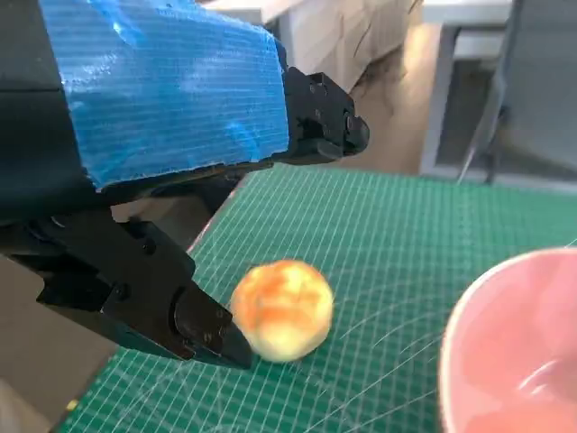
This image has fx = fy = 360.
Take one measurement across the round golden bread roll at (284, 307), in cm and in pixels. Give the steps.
Real size ~ 7.5 cm
Edge pixels: (258, 266), (311, 350)
Size in pixels = sqrt((311 - 258)**2 + (350 - 266)**2) = 99 px
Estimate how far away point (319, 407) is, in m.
0.237
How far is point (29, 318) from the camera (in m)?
1.255
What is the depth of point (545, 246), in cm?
32.2
